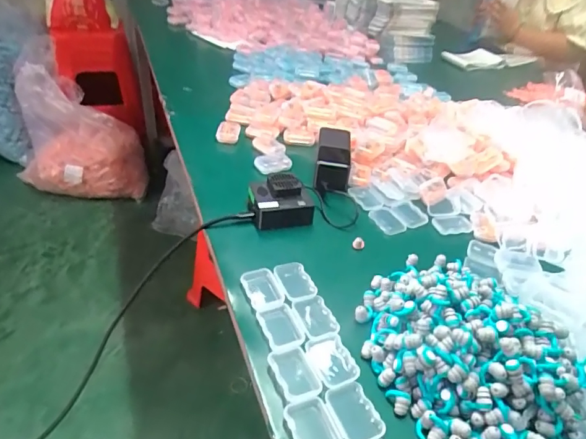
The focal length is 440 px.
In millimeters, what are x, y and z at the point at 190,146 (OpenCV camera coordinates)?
(-189, -135, 841)

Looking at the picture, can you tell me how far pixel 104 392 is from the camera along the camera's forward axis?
1170mm

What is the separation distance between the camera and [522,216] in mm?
618

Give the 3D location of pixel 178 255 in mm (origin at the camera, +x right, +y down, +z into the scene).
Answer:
(-437, 139, 1749)

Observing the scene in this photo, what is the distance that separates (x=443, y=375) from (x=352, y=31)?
1125mm

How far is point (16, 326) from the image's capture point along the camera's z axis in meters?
1.36

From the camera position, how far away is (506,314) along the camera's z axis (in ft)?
1.29

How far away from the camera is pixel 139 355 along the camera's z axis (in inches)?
50.60

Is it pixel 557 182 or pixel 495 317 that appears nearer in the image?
pixel 495 317

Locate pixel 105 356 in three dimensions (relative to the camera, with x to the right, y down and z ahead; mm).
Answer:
(-512, 377, 1262)

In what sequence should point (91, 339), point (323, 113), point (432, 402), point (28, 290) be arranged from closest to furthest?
point (432, 402)
point (323, 113)
point (91, 339)
point (28, 290)

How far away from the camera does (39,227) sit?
5.696ft

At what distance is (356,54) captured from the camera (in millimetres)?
1185

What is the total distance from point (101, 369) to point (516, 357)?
1.15 metres

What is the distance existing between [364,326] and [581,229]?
357mm

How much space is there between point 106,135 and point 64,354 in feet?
3.29

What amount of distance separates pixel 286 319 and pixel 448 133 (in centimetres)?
49.4

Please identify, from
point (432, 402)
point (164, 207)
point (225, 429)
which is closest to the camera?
point (432, 402)

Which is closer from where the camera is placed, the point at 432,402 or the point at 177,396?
the point at 432,402

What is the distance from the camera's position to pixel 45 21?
82.61 inches

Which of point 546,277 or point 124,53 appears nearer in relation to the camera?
point 546,277

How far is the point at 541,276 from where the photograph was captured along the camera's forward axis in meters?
0.49

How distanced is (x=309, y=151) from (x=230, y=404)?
2.322 feet
